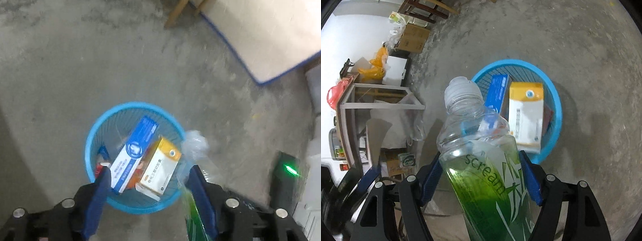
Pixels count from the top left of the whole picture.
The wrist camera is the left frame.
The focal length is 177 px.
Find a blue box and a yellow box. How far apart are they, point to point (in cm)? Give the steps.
Blue box: pixel (136, 150), depth ≈ 37.8 cm
Yellow box: pixel (158, 171), depth ≈ 38.6 cm
Gap in the image plane ≈ 6.9 cm
Depth gap = 38.6 - 37.8 = 0.8 cm
Distance = √(gap in the image plane² + depth gap²) = √(6.9² + 0.8²) = 6.9 cm
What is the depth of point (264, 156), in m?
0.866
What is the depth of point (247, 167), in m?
0.786
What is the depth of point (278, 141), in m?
0.981
